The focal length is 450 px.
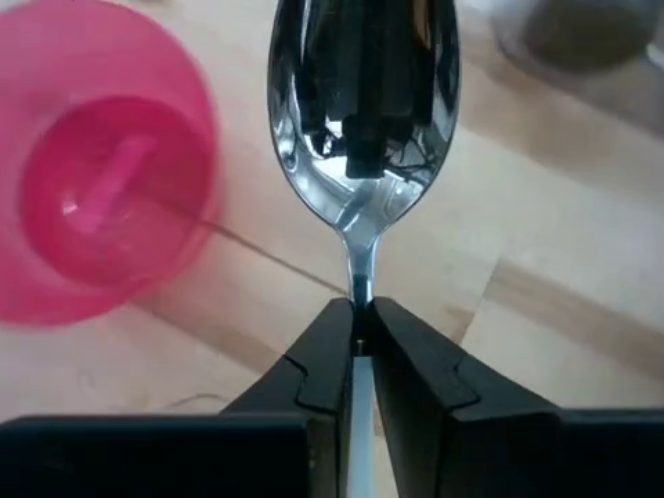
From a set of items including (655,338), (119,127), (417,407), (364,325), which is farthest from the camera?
(119,127)

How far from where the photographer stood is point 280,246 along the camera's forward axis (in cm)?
19.4

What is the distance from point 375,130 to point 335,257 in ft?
0.33

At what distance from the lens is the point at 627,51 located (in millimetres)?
191

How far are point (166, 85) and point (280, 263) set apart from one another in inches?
3.88

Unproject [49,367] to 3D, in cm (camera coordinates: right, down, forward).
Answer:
(-12.1, 5.1, 19.0)

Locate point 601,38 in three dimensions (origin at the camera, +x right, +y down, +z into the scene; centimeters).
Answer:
(11.5, -9.0, 19.2)

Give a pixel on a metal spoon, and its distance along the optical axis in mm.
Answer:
(364, 103), 93 mm

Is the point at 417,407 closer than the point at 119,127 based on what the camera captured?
Yes

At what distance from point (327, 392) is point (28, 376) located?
0.18m

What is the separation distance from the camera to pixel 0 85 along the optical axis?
209 millimetres

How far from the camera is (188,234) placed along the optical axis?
0.642ft

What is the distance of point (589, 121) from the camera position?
0.20m

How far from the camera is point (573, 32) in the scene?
19.2cm

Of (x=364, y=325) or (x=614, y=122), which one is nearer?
(x=364, y=325)

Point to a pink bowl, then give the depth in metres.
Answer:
[60,213], 0.199 metres

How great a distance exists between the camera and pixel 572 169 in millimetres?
193

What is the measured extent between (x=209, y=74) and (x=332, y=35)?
0.438ft

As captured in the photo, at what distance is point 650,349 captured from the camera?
0.18m
